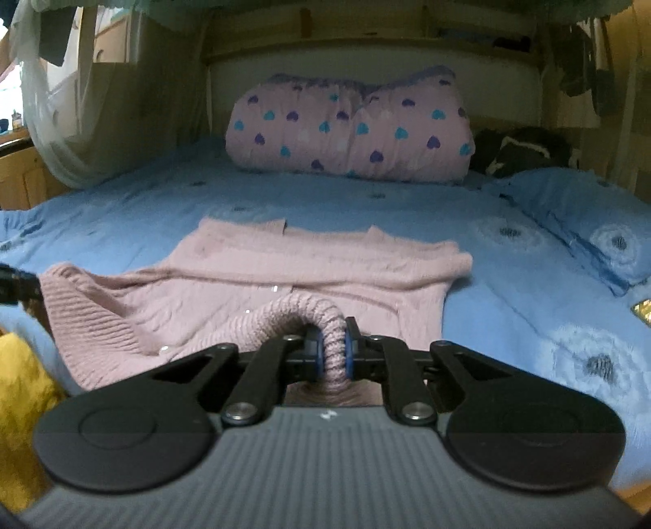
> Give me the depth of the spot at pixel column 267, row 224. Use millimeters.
547
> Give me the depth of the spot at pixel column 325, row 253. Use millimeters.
440
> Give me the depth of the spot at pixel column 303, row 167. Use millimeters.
961
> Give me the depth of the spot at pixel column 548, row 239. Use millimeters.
502
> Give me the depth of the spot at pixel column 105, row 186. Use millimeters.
930
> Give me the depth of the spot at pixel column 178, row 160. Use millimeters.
1305
